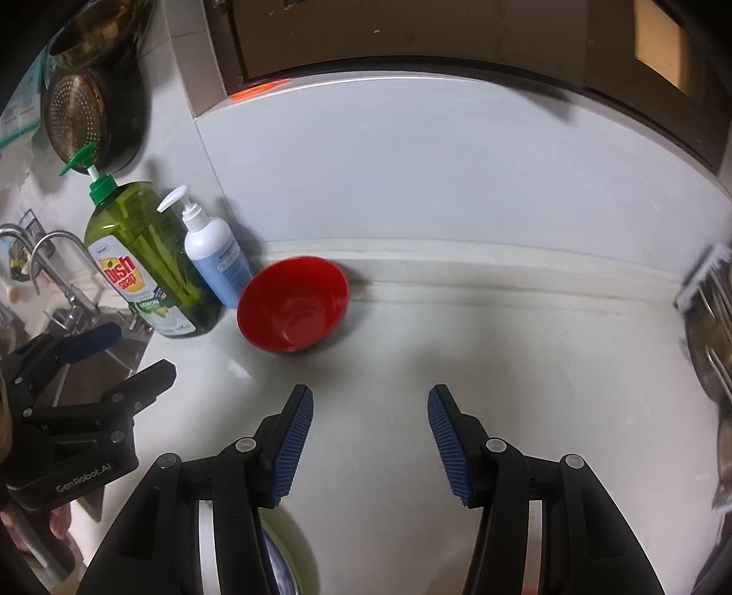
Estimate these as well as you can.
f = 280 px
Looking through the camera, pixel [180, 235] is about 251mm away.
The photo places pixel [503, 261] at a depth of 289mm.
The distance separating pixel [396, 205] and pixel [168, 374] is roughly 243mm.
